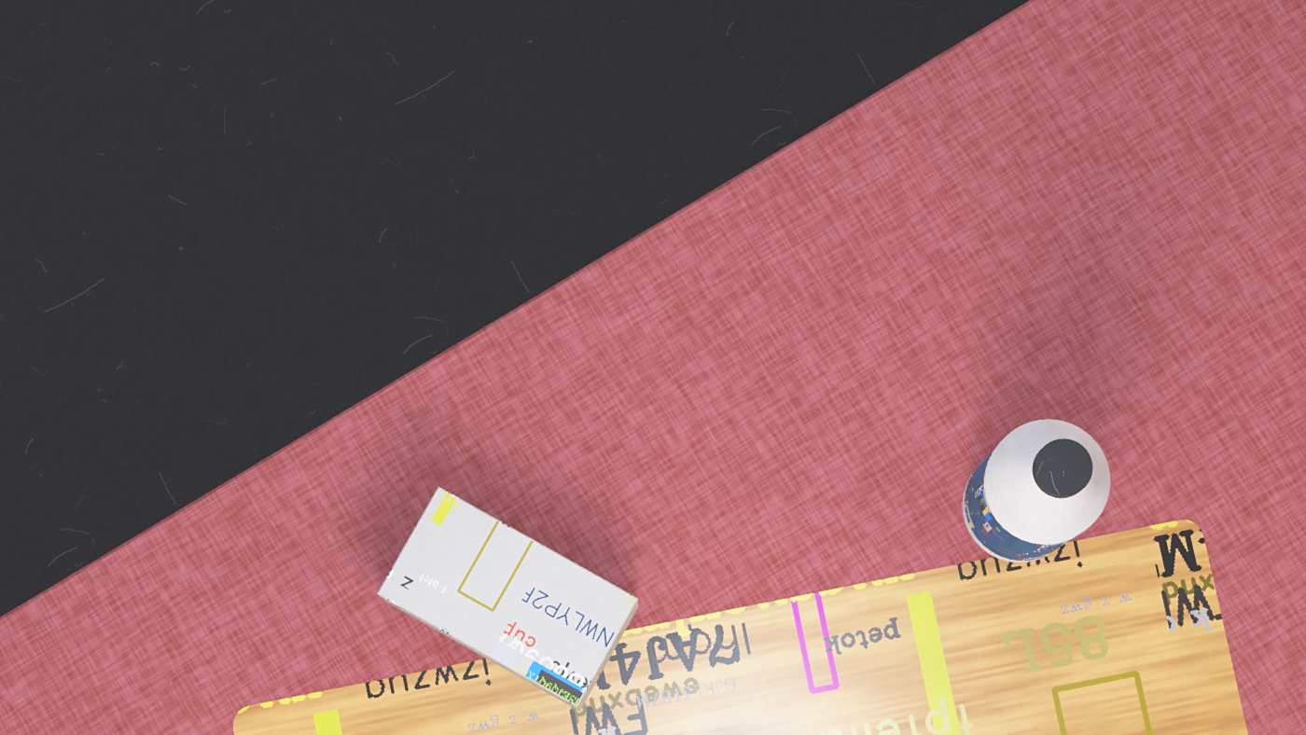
Query: How far is the box at column 508, row 598 from the bottle at column 1036, row 491? (Unit: m) Format: JSON
Result: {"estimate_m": 0.31}
Query: camera to the box at column 508, row 598 distance pls
(Unit: m) Format: JSON
Result: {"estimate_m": 1.80}
Query: Can you tell how far pixel column 543, row 559 is from the camera? (Unit: m) Format: JSON
Result: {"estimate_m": 1.80}
